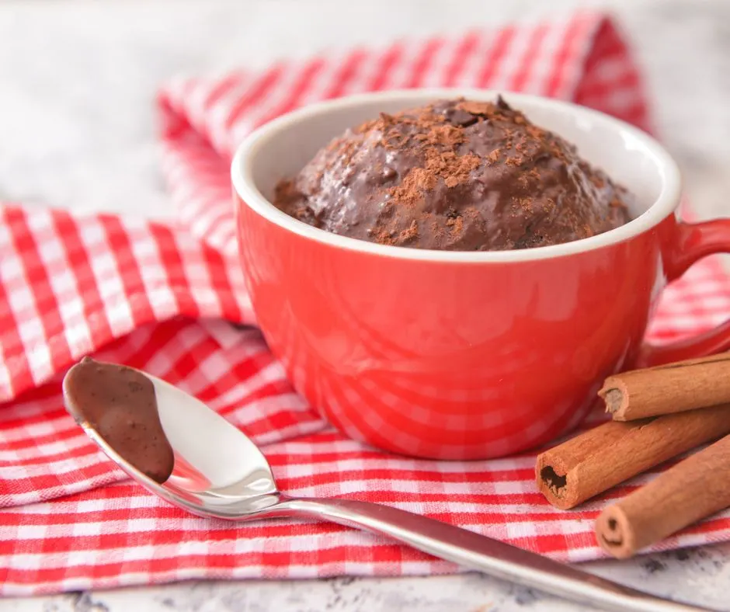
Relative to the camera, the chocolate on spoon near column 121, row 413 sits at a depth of 27 centimeters.
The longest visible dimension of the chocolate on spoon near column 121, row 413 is 3 centimeters.
